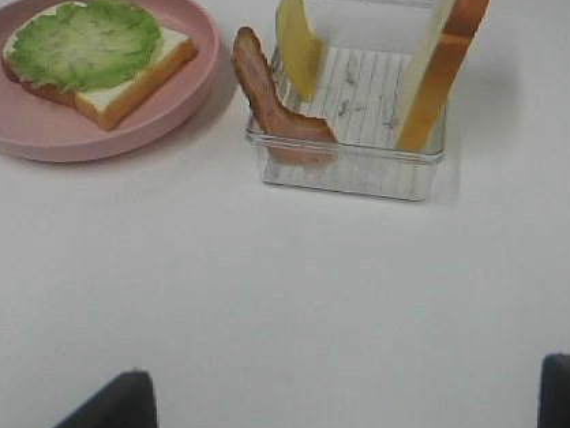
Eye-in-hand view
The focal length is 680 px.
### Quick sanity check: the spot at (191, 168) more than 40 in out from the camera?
No.

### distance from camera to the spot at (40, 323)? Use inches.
About 16.5 in.

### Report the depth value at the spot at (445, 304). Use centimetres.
About 41.4 cm.

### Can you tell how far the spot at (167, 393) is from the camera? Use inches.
About 15.1 in.

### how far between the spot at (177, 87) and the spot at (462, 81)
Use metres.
About 0.232 m.

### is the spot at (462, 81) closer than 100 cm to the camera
Yes.

